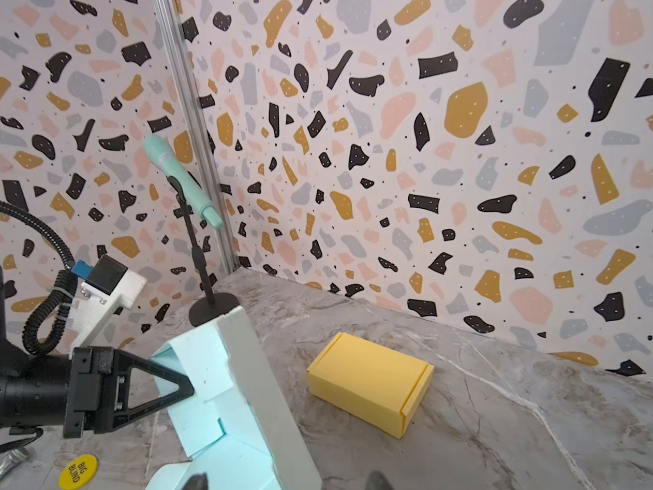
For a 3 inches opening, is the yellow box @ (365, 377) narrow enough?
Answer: no
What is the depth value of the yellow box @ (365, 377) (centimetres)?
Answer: 50 centimetres
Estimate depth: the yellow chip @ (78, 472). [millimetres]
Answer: 492 millimetres
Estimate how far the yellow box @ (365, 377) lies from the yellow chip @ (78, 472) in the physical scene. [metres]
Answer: 0.42 metres
